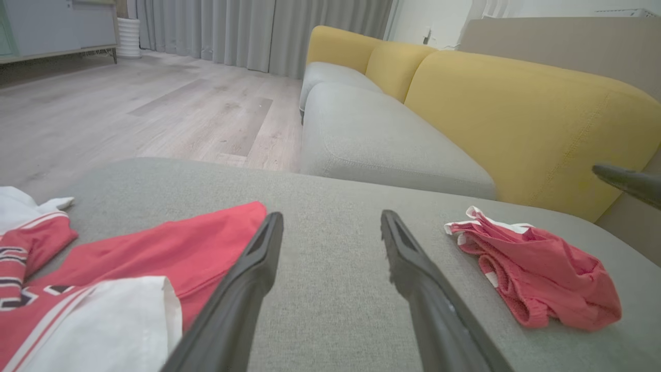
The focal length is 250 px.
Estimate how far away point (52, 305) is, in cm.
15.5
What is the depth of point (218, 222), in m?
0.253
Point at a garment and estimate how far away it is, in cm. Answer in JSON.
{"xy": [551, 282], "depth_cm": 25.9}
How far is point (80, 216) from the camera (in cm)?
27.2
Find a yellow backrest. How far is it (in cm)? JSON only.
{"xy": [543, 120], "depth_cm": 68.4}
